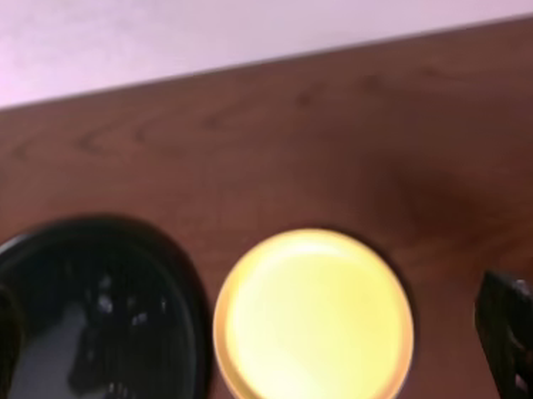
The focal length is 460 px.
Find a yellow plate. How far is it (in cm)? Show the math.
Pixel: (313, 317)
Edges: (215, 316), (411, 316)
Span in the image = 411 - 215 = 196 px
Actual span: about 18.6 cm
Depth = focal length * actual span / span in the image = 460 * 18.6 / 196 = 43.7 cm
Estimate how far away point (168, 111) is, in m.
0.686
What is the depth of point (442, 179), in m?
0.517
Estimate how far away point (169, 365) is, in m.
0.465
